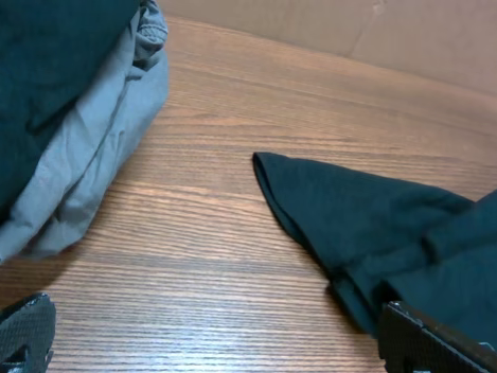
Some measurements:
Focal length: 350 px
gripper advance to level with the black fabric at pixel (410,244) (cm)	18.9
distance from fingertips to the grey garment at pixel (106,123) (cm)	14.0
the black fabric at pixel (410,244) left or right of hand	right
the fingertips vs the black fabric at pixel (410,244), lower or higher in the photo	lower
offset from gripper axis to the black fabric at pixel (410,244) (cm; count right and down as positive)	[17.5, 10.8]
